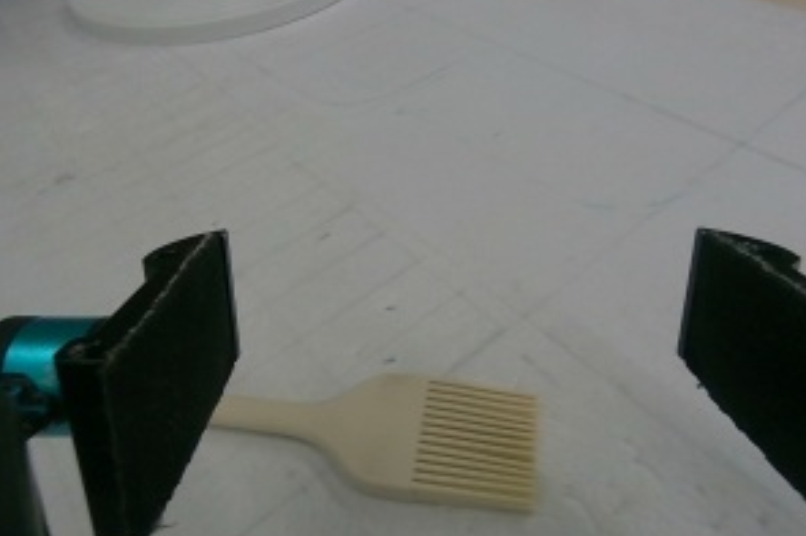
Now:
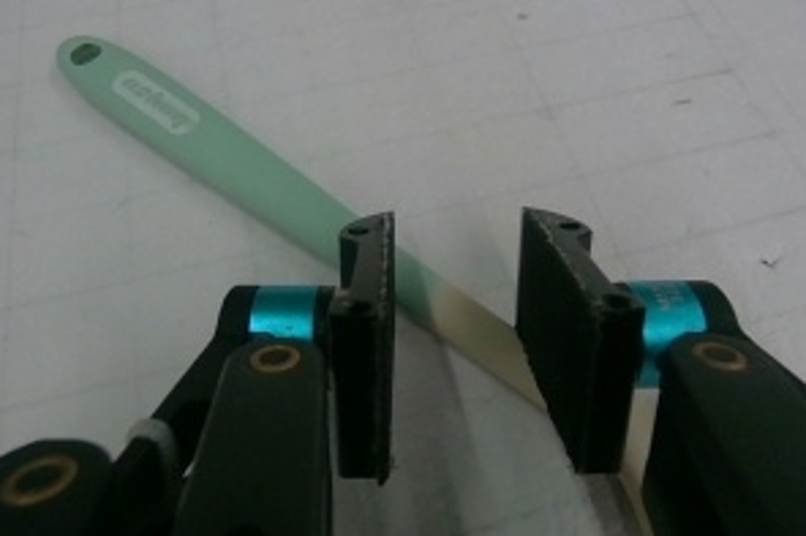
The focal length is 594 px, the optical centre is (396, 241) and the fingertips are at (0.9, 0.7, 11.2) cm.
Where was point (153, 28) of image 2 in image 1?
out of view
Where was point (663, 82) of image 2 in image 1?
[310, 230]
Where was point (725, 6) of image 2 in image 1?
[342, 173]
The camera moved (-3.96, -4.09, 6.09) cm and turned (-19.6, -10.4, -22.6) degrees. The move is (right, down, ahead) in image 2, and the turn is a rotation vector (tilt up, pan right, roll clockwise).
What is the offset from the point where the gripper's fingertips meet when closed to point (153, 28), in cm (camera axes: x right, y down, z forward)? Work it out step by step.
Same point in image 1: out of view, so can't triangulate
Depth ≈ 14.9 cm
Right of the camera = (x - centre x) * depth / focal length = (153 - 396) * 14.9 / 594 = -6.1 cm
Down from the camera = (y - centre y) * depth / focal length = (28 - 241) * 14.9 / 594 = -5.3 cm
Offset = (right, down, depth) - fingertips = (-6.1, -5.3, 14.9) - (0.9, 0.7, 11.2) = (-7.0, -6.0, 3.7) cm
Between the fingers? no
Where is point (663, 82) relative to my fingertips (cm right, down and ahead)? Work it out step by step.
Same point in image 1: (310, 230)
Lens distortion: small
Corrected for the turn = (310, 230) rotated by (19.6, 10.4, 22.6) degrees = (468, 9)
Parallax in x = 468 - 663 = -195 px
Pixels from centre = 468 - 396 = 72 px
Depth = (focal length * move right - pixels from centre * move ahead) / parallax = (594 * (-3.96) - 72 * 6.09) / (-195) = (-2352.24 - 438.48) / (-195) = -2790.72 / (-195) = 14.3 cm
Right of the camera = (x - centre x) * depth / focal length = (663 - 396) * 14.3 / 594 = 6.4 cm
Down from the camera = (y - centre y) * depth / focal length = (82 - 241) * 14.3 / 594 = -3.8 cm
Offset = (right, down, depth) - fingertips = (6.4, -3.8, 14.3) - (0.9, 0.7, 11.2) = (5.5, -4.5, 3.1) cm
Between the fingers? no
